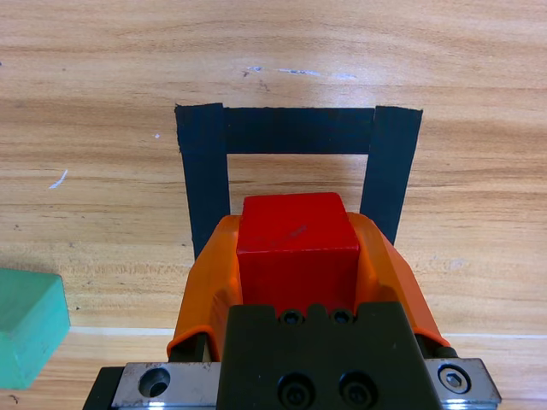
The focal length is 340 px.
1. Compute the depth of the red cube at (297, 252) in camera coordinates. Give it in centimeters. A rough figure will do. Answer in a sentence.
The distance between the lens and the red cube at (297, 252) is 11 cm.
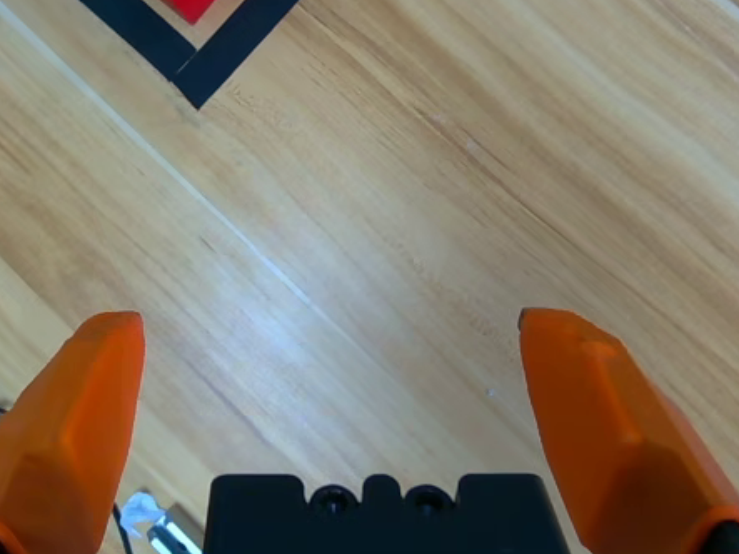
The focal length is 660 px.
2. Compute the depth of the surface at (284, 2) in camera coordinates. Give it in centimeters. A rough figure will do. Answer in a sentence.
The distance between the lens and the surface at (284, 2) is 30 cm.
